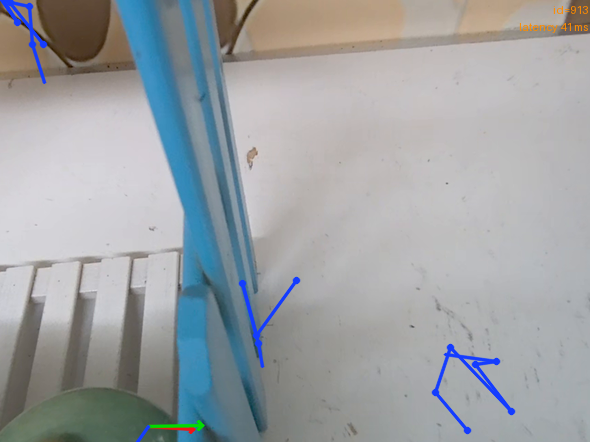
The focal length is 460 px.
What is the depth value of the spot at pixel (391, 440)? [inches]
Approximately 9.1 in.
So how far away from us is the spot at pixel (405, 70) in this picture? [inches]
It's roughly 15.7 in from the lens.
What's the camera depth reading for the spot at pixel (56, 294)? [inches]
Roughly 10.2 in from the viewpoint.
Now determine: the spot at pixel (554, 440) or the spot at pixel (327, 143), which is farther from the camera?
I'd go with the spot at pixel (327, 143).
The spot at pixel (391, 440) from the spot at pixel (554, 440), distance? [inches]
I'd say 2.9 in.
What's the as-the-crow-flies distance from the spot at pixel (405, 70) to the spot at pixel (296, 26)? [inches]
Looks like 3.9 in.
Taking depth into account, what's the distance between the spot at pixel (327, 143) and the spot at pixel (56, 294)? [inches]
It comes to 8.4 in.
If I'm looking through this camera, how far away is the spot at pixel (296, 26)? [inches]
Close to 16.8 in.
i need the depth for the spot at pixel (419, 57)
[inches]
It's about 16.0 in away.
